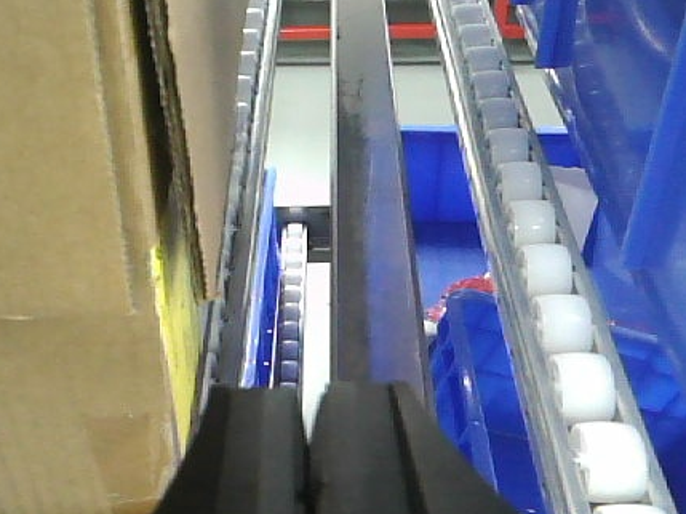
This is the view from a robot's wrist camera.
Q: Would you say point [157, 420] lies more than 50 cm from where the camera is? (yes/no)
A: no
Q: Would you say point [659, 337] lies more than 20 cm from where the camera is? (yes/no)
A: yes
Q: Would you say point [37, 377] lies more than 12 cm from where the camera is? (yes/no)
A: yes
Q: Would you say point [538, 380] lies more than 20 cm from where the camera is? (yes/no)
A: yes
